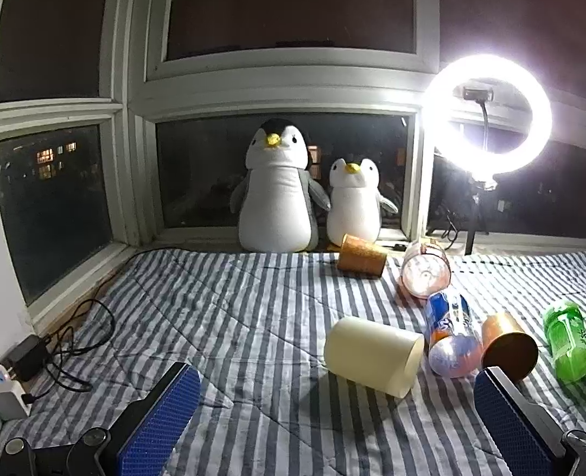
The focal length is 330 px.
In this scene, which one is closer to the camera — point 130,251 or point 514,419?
point 514,419

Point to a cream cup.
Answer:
(373, 354)

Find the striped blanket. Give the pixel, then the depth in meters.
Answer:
(282, 440), 0.281 meters

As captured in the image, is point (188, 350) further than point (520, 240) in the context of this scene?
No

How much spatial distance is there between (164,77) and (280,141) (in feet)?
1.16

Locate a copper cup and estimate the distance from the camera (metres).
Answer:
(508, 345), 0.321 metres

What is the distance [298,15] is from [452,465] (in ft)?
2.79

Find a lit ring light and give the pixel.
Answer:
(491,115)

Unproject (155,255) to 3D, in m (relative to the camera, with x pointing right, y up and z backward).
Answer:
(-0.312, -0.034, -0.712)

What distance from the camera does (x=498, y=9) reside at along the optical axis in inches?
22.87

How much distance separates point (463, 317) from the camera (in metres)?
0.36

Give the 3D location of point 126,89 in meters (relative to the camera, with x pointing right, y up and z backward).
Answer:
(-0.424, 0.374, -0.702)

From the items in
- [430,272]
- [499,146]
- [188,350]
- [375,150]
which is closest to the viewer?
[188,350]

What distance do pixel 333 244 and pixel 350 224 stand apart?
0.249 feet

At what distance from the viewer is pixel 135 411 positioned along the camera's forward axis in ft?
0.26

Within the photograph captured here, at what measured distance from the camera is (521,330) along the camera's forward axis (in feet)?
1.01

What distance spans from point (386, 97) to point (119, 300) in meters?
0.68

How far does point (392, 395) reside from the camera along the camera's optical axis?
1.078 ft

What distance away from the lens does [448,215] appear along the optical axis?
2.464 feet

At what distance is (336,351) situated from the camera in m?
0.35

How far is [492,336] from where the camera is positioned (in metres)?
0.33
